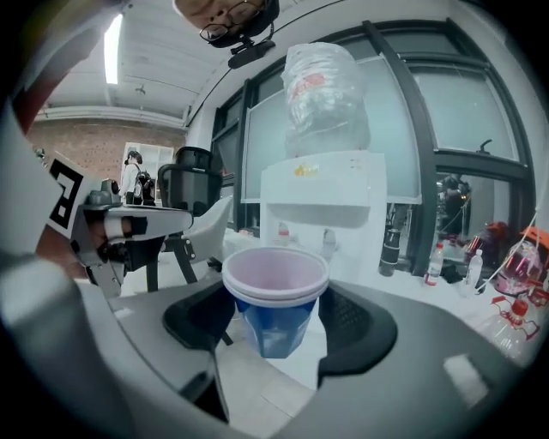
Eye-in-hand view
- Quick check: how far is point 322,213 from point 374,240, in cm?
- 12.1 cm
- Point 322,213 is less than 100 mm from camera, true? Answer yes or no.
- No
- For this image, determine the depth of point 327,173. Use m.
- 0.233 m
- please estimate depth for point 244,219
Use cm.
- 154.9 cm
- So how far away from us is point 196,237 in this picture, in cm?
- 40.5 cm
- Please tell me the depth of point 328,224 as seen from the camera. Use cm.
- 27.3 cm
